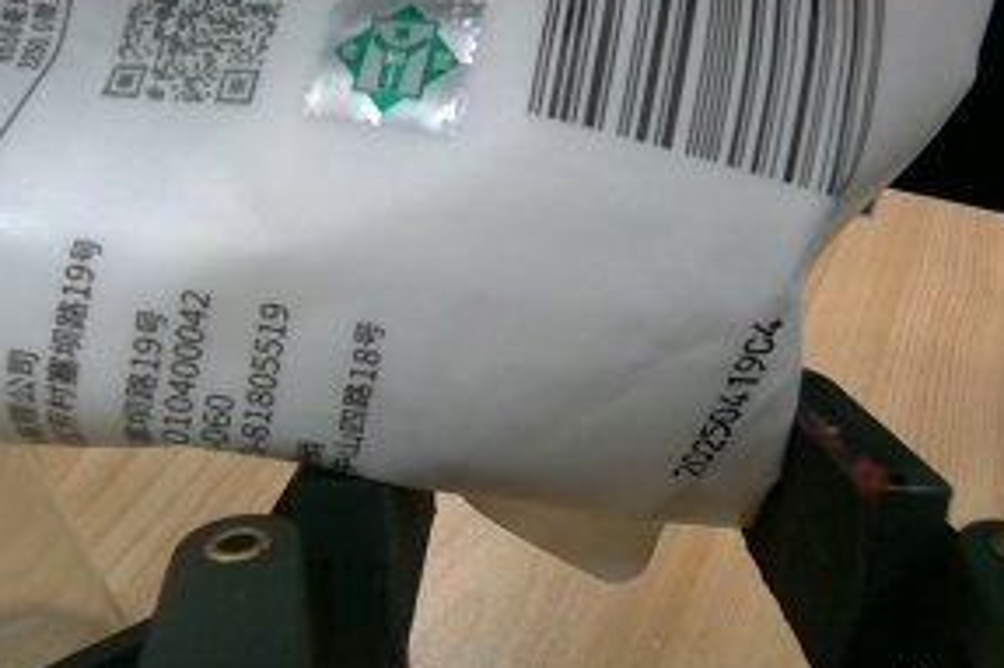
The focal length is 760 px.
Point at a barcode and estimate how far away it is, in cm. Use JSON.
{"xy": [708, 57], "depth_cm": 6.0}
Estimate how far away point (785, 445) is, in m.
0.07
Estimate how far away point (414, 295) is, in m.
0.06
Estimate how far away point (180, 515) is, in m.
0.19
